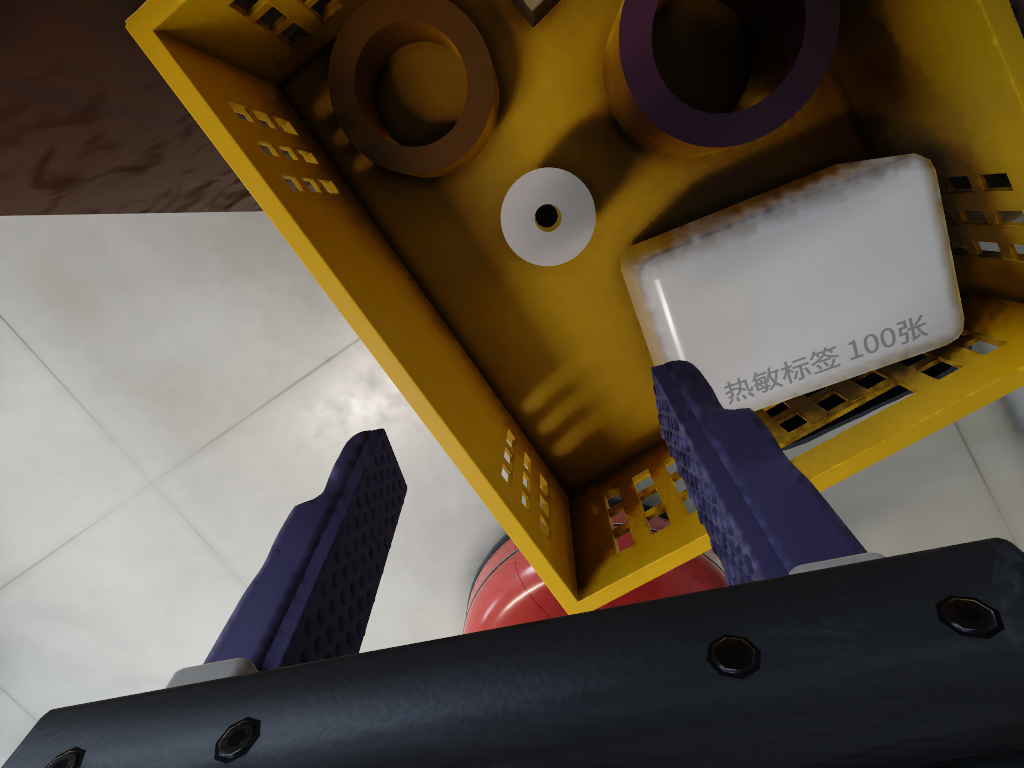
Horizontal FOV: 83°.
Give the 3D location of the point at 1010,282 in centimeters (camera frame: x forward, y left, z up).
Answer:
(25.7, -22.0, 4.5)

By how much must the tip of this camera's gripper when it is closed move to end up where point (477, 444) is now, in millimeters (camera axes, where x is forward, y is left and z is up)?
(111, 18, -15)

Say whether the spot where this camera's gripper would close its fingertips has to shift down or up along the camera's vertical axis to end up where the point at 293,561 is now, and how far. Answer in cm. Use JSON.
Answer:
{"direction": "down", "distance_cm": 2.1}

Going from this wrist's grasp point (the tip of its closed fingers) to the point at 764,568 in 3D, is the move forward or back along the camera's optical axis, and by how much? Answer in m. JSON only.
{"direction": "back", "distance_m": 0.073}

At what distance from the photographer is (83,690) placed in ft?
3.882

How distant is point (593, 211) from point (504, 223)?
40 mm

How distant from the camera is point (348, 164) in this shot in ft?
1.014

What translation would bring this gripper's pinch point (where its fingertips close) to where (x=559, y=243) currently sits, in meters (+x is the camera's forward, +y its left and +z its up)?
(0.108, -0.018, 0.075)

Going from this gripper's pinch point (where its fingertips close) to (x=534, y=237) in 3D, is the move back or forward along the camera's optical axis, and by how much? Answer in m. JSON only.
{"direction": "forward", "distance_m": 0.108}

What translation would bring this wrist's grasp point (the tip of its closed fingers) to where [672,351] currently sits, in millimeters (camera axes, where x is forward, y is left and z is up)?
(105, -68, 26)

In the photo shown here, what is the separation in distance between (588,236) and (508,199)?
39 mm

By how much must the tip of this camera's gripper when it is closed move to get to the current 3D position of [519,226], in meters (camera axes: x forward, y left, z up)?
(0.107, 0.000, 0.082)

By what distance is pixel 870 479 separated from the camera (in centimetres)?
97.2

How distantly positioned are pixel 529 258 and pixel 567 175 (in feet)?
0.127

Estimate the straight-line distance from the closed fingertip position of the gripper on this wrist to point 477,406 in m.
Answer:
0.146

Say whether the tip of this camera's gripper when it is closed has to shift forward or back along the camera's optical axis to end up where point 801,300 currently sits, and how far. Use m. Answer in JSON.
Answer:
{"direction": "forward", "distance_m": 0.093}

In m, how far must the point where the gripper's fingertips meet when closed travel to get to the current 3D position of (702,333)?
0.132

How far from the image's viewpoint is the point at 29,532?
107.8cm

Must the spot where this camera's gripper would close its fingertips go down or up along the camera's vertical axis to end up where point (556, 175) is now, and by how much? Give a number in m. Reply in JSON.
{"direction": "up", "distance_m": 0.102}

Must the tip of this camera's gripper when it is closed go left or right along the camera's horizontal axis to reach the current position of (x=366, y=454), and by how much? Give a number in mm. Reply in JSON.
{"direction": "left", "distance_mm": 38}
